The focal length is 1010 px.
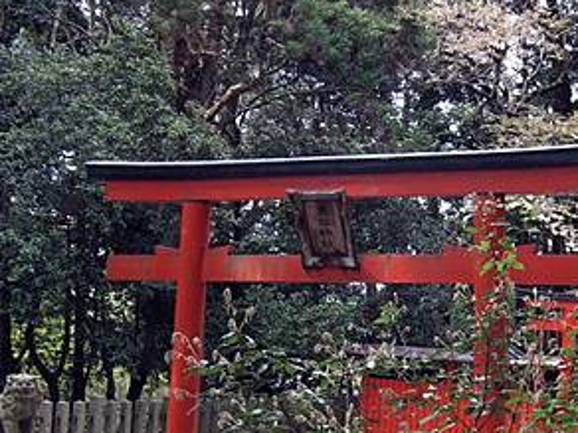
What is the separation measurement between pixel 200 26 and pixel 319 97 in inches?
75.2

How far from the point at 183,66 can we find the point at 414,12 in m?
3.28

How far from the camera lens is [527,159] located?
553 centimetres

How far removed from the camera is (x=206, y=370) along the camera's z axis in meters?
2.45

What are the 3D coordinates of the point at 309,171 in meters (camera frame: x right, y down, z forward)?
(0.13, -0.28, 6.23)

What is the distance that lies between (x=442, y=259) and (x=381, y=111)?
27.7 feet

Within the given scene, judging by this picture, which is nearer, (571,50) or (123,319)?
(123,319)

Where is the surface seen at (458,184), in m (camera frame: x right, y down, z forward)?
(0.96, -0.18, 5.74)

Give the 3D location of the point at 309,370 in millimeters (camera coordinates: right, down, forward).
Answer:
(55, 406, 2633)

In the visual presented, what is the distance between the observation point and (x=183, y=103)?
46.1 feet

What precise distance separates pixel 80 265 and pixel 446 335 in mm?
9824

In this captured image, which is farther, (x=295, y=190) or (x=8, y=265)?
(x=8, y=265)

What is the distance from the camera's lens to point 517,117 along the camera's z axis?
14.9 metres

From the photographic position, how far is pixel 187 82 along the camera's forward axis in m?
14.4

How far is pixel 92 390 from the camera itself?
1530 centimetres

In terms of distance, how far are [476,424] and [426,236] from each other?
1213cm

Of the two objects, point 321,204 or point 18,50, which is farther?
point 18,50

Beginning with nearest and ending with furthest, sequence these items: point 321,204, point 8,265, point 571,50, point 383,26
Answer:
point 321,204
point 8,265
point 383,26
point 571,50

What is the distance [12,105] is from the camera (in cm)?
1283

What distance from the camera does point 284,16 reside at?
13842 mm

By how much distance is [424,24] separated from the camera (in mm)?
14299

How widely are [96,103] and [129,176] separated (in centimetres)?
576

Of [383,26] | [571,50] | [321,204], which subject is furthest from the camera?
[571,50]
